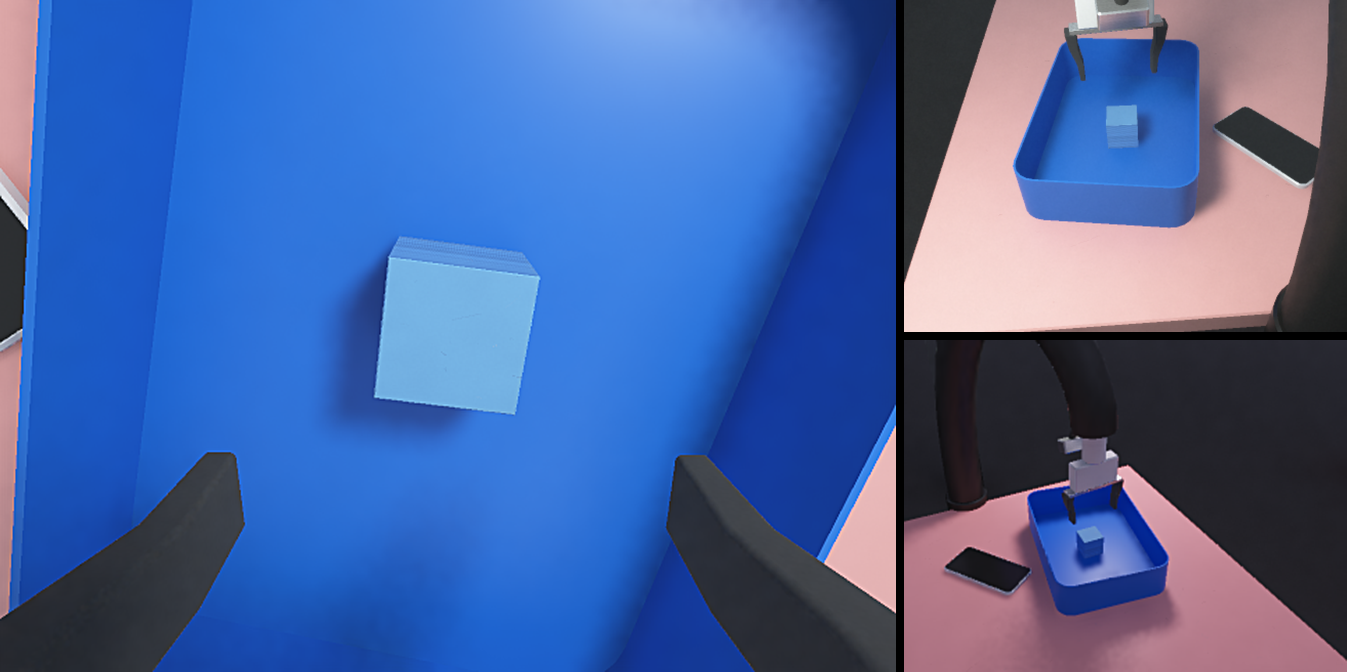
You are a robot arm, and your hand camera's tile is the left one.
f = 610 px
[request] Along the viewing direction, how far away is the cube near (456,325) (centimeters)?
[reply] The camera is 16.5 cm from the cube near (456,325).
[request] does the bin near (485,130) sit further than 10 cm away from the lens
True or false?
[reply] true
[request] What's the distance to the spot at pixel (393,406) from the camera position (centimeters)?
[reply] It's 21.6 cm away.
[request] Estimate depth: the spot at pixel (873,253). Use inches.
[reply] Around 6.5 in.
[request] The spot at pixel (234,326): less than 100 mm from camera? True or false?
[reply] false
